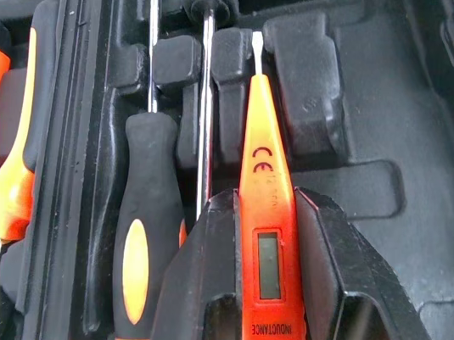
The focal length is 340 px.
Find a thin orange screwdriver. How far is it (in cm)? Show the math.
Position in the image: (260, 224)
Endpoints: (239, 205), (295, 204)
Size in the image = sqrt((295 - 239)**2 + (205 - 204)**2) = 56 px
True size ~ 1.5 cm
Depth = focal length * true size / size in the image = 340 * 1.5 / 56 = 9.1 cm
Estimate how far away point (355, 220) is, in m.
0.108
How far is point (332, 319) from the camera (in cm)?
6.2
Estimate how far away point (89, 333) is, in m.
0.108
